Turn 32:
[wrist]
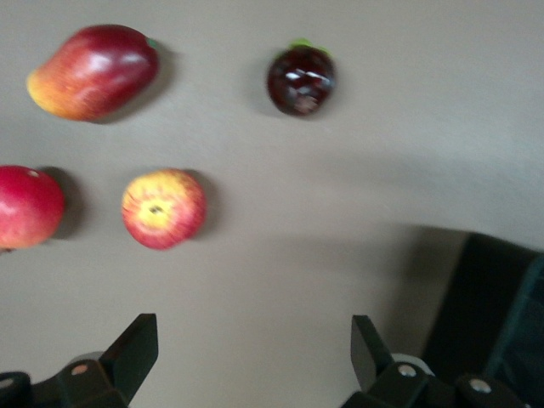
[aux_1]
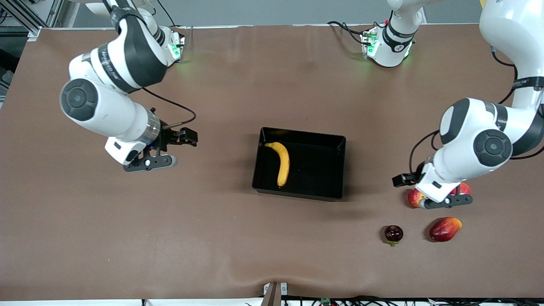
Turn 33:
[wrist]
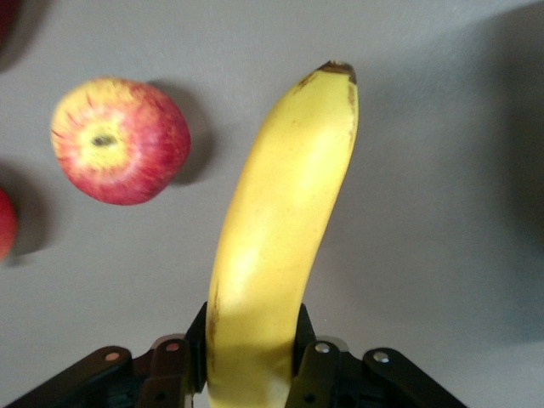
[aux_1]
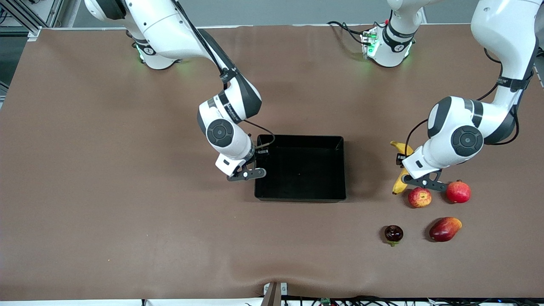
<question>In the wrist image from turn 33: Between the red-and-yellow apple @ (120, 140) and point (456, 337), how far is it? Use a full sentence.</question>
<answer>The direct distance between point (456, 337) and the red-and-yellow apple @ (120, 140) works out to 29.3 centimetres.</answer>
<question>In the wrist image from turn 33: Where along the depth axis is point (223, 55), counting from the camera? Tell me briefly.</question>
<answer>Point (223, 55) has a depth from the camera of 21.9 centimetres.</answer>
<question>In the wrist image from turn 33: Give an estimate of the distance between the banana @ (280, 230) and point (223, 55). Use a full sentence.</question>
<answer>The actual distance between the banana @ (280, 230) and point (223, 55) is close to 15.9 centimetres.</answer>
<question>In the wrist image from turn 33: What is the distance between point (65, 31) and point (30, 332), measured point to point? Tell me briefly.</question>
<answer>The Euclidean distance from point (65, 31) to point (30, 332) measures 25.5 centimetres.</answer>
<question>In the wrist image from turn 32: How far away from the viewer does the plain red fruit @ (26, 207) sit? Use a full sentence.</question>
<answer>The plain red fruit @ (26, 207) is at a depth of 29.2 centimetres.</answer>
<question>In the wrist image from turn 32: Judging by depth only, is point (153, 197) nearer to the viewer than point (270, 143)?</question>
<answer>Yes.</answer>
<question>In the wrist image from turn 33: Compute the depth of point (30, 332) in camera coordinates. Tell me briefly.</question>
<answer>The photo places point (30, 332) at a depth of 29.3 centimetres.</answer>
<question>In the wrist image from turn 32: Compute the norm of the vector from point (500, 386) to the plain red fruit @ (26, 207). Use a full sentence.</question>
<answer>As the crow flies, point (500, 386) to the plain red fruit @ (26, 207) is 35.3 centimetres.</answer>
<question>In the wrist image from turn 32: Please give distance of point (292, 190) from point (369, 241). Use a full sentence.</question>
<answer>A straight line from point (292, 190) to point (369, 241) would be 9.8 centimetres long.</answer>
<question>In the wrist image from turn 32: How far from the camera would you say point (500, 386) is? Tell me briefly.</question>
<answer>The z-distance from the camera to point (500, 386) is 9.5 centimetres.</answer>
